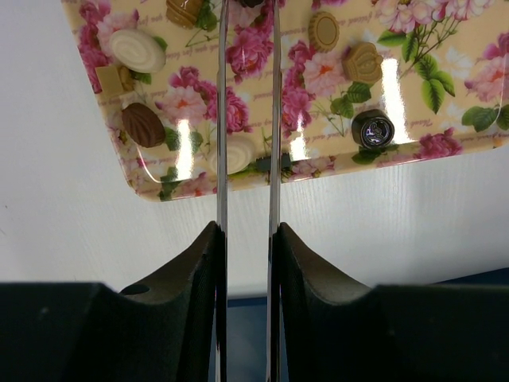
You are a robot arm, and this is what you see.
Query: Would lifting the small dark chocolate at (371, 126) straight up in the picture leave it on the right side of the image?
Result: yes
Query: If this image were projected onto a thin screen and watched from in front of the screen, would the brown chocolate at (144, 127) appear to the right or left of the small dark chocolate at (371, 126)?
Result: left
